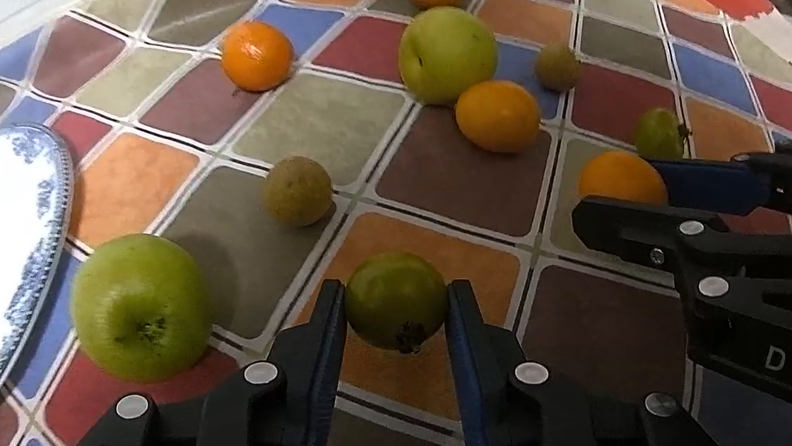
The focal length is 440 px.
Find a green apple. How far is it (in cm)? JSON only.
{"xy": [139, 305], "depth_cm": 10.8}
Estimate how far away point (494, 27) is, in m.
0.28
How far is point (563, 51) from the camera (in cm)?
22.1
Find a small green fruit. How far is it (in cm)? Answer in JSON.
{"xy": [396, 302], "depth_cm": 11.0}
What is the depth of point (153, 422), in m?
0.06
